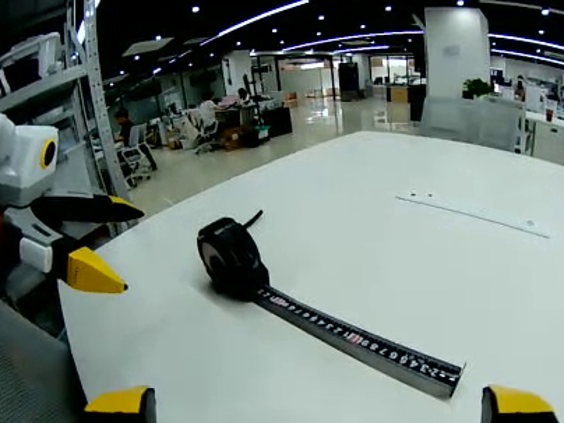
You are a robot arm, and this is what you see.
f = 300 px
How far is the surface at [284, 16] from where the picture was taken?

503.2 cm

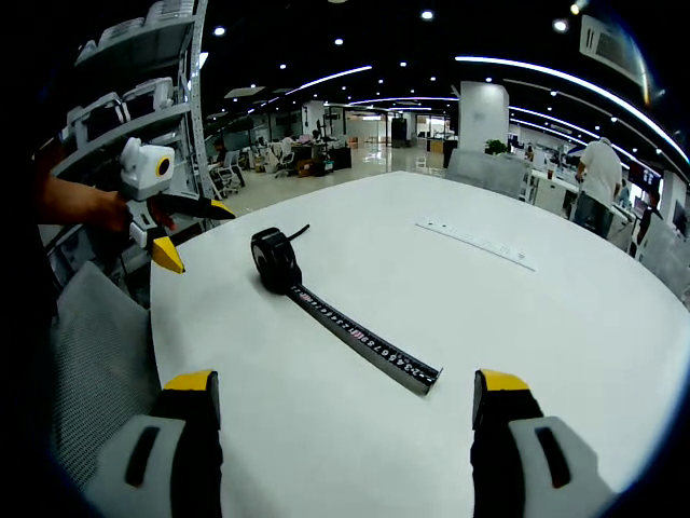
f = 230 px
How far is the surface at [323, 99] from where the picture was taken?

525.7 cm

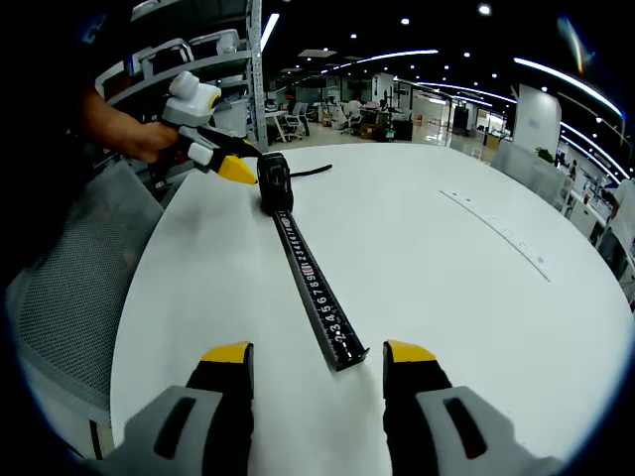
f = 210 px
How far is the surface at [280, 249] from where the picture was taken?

25.0 cm

